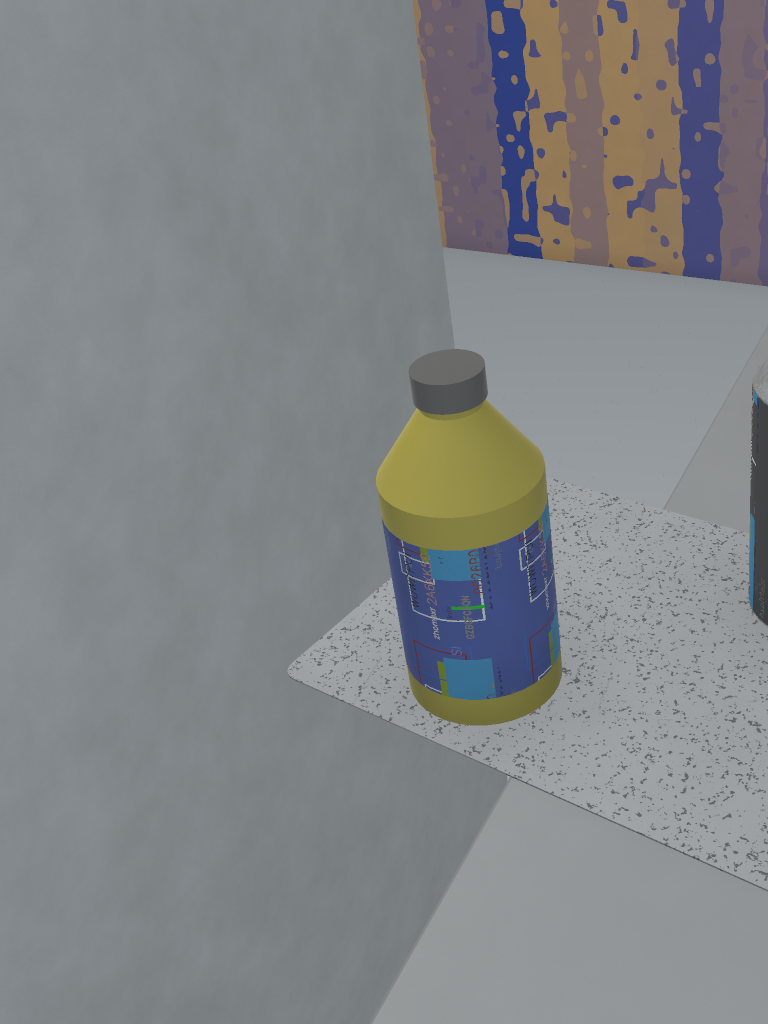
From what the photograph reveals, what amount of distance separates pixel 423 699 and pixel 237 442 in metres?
0.344

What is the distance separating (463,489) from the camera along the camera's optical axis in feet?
1.638

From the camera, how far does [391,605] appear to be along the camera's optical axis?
63.9 centimetres

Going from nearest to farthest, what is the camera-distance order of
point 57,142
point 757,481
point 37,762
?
point 757,481 < point 57,142 < point 37,762

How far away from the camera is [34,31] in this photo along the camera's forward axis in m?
0.651

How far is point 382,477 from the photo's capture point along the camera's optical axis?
524mm

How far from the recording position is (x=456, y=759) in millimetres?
1294

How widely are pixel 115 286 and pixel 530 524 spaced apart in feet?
1.094

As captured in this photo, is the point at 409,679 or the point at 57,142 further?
the point at 57,142

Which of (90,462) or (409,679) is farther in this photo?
(90,462)

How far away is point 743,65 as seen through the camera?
272.0 centimetres

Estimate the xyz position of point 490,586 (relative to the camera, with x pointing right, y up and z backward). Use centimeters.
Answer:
(4.3, -3.0, -51.8)

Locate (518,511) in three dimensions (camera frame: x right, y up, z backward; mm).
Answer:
(53, 0, -506)

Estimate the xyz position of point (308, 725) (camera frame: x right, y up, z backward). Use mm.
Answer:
(-59, -168, -1013)

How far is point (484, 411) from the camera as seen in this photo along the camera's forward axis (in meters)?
0.506

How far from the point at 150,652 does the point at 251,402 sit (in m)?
0.183

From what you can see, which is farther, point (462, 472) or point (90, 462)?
point (90, 462)

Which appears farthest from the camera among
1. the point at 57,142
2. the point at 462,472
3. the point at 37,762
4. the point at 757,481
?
the point at 37,762

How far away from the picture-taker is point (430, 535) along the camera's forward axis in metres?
0.507

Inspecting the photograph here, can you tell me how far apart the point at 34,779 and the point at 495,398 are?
2.041 m

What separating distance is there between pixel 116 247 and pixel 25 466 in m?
0.137

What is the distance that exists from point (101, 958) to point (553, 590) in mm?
447

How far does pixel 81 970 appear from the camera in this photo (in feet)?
2.635
